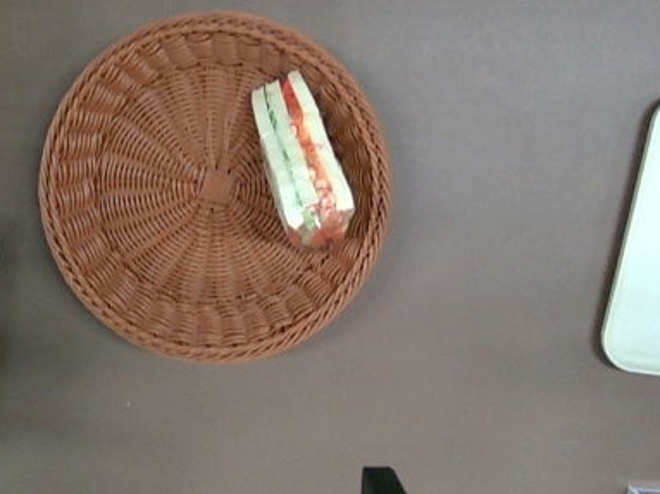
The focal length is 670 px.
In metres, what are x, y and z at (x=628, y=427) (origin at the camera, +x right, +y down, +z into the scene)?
(0.286, 0.174, 0.685)

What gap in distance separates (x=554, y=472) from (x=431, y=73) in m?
0.405

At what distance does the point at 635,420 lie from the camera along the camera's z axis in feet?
2.247

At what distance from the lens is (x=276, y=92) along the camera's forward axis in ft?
1.810

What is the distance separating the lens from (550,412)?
0.674m

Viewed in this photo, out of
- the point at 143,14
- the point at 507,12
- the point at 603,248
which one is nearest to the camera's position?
the point at 143,14

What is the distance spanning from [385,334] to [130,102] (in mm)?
316

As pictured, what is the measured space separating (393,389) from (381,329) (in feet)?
0.200

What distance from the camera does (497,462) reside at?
677 mm

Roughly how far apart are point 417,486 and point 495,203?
0.284 meters

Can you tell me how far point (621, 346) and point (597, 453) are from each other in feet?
0.361

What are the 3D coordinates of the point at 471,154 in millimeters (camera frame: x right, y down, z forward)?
(127, -85, 621)

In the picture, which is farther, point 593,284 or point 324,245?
point 593,284

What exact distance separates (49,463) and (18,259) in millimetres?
202

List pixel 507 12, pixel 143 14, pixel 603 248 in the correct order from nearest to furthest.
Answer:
pixel 143 14, pixel 507 12, pixel 603 248

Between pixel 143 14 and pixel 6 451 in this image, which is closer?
pixel 143 14

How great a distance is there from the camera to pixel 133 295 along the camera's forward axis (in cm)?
58.1

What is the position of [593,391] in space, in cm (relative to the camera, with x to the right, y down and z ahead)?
(25.1, 13.8, 67.5)

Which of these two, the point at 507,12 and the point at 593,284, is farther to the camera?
the point at 593,284

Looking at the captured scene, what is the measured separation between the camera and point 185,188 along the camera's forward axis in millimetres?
578

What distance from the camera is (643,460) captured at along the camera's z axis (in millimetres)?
693

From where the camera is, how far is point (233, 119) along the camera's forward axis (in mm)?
571

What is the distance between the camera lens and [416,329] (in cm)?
64.5
